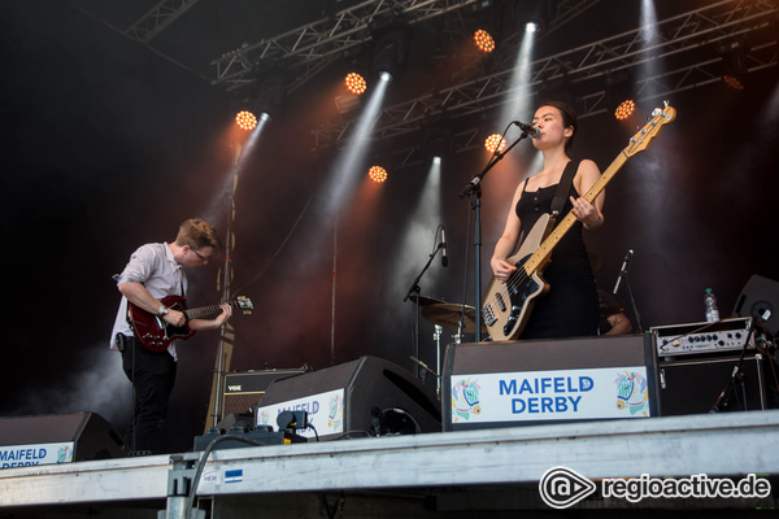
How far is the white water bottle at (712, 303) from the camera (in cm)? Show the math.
Endpoints: (710, 288), (712, 322)
True size ≈ 31.9 cm
Apparent size = √((712 - 710)² + (322 - 288)²) = 34 px
Focal length ≈ 670 px
Distance from the camera = focal length · true size / apparent size = 670 · 31.9 / 34 = 628.6 cm
